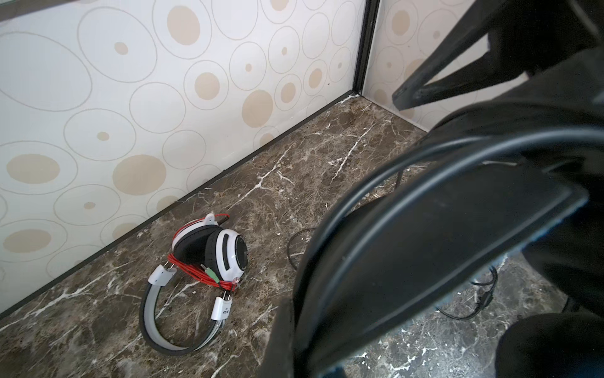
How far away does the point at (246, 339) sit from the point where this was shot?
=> 389 mm
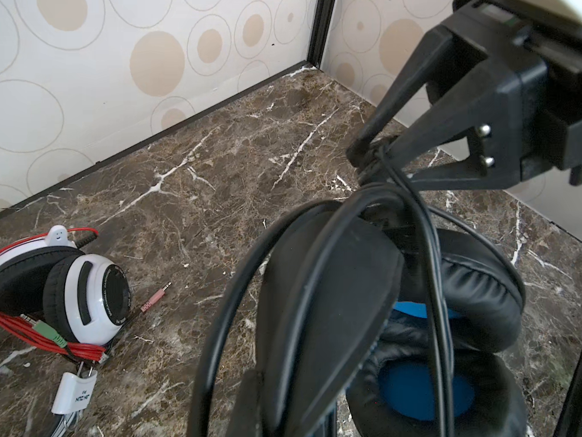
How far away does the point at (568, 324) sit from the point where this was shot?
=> 457 mm
